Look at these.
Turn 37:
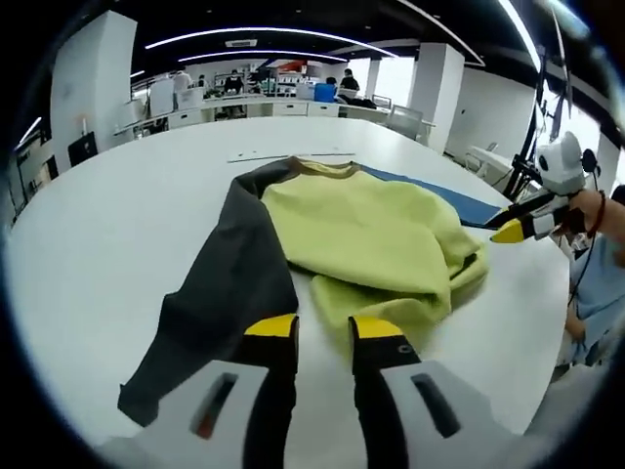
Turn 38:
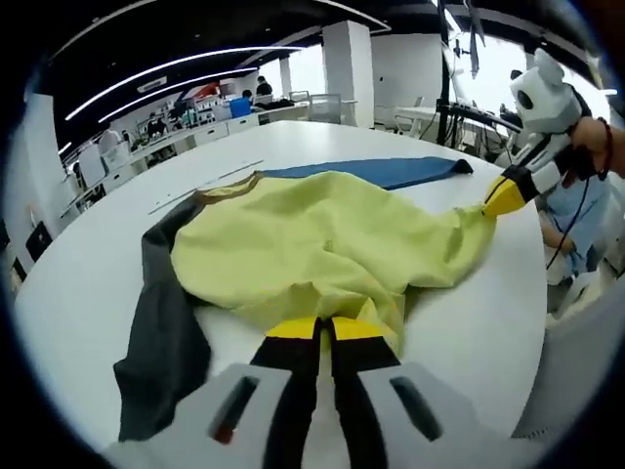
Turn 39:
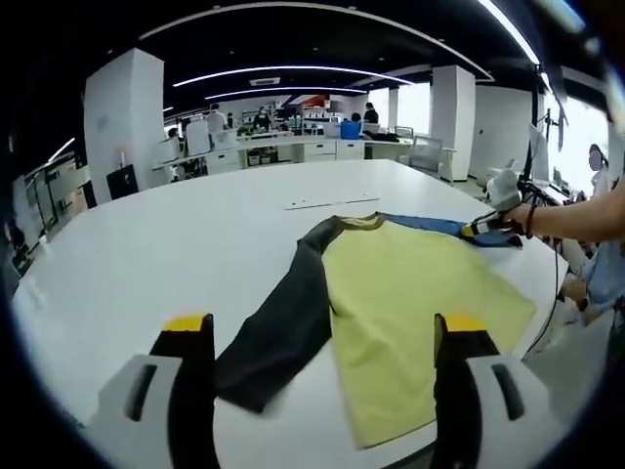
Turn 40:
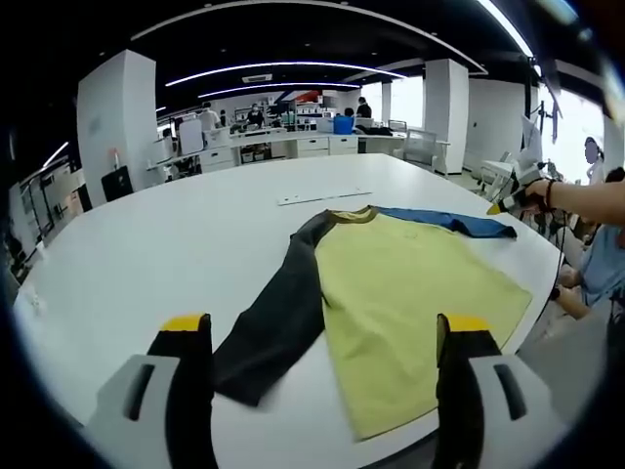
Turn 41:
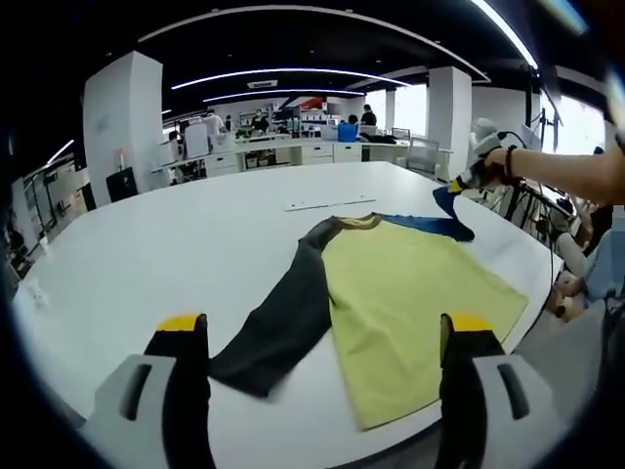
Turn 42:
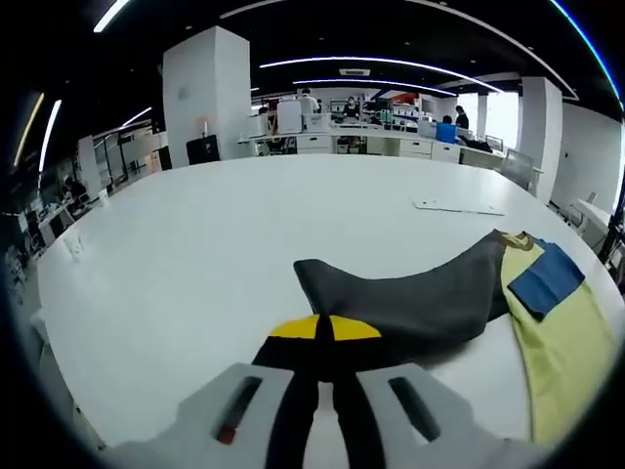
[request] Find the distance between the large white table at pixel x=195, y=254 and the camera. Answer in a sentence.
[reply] The image puts the large white table at pixel x=195, y=254 at a depth of 0.32 metres.
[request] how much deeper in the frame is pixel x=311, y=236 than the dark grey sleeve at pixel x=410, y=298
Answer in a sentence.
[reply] Subtracting the depth of the dark grey sleeve at pixel x=410, y=298 from that of pixel x=311, y=236 gives 0.16 metres.
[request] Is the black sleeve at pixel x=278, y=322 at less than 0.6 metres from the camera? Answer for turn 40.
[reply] yes
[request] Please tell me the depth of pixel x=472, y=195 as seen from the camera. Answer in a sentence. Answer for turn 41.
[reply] Looking through the camera, pixel x=472, y=195 is about 3.00 metres away.
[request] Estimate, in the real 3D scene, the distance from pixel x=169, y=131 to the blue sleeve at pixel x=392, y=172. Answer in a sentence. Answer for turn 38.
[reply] The direct distance between pixel x=169, y=131 and the blue sleeve at pixel x=392, y=172 works out to 6.00 metres.
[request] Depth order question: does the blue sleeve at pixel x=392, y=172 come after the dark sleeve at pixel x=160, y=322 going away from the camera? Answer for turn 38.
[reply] yes
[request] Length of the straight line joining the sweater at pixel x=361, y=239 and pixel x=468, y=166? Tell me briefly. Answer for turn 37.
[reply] Straight-line distance, the sweater at pixel x=361, y=239 to pixel x=468, y=166: 3.09 metres.
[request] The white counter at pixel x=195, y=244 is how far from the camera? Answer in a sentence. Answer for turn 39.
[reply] The camera depth at the white counter at pixel x=195, y=244 is 0.44 metres.
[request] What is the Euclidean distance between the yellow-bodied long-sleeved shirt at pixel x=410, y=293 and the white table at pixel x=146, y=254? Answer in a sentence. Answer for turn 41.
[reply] Measured point to point, the yellow-bodied long-sleeved shirt at pixel x=410, y=293 and the white table at pixel x=146, y=254 are 0.64 metres apart.
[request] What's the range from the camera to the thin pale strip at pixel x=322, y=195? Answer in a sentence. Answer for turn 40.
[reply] The thin pale strip at pixel x=322, y=195 lies at roughly 0.61 metres from the camera.
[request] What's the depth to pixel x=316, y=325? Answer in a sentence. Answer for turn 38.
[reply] In camera coordinates, pixel x=316, y=325 has a depth of 0.10 metres.
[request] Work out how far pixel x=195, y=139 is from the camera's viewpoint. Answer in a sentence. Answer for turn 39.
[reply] The estimated depth of pixel x=195, y=139 from the camera is 1.84 metres.
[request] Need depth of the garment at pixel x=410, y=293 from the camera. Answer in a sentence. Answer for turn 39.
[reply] Relative to the camera, the garment at pixel x=410, y=293 sits at a depth of 0.29 metres.
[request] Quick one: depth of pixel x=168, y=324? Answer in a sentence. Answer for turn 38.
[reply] Looking through the camera, pixel x=168, y=324 is about 0.12 metres away.
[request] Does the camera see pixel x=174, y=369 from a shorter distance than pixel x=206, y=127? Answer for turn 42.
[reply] yes
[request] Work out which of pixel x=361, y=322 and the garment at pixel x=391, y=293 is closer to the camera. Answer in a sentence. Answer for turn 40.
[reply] The nearer to the camera, of pixel x=361, y=322 and the garment at pixel x=391, y=293, is pixel x=361, y=322.
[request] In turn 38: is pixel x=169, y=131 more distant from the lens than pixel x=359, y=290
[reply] yes
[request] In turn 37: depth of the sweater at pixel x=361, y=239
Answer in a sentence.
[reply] The sweater at pixel x=361, y=239 lies at roughly 0.19 metres from the camera.
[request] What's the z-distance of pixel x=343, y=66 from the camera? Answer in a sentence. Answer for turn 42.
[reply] Pixel x=343, y=66 has a depth from the camera of 4.13 metres.
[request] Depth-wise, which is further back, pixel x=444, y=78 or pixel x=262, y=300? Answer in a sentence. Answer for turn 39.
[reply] Of pixel x=444, y=78 and pixel x=262, y=300, the more distant from the viewpoint is pixel x=444, y=78.
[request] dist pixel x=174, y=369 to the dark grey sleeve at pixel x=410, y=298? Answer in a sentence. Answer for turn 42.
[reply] distance from pixel x=174, y=369 to the dark grey sleeve at pixel x=410, y=298 is roughly 0.27 metres
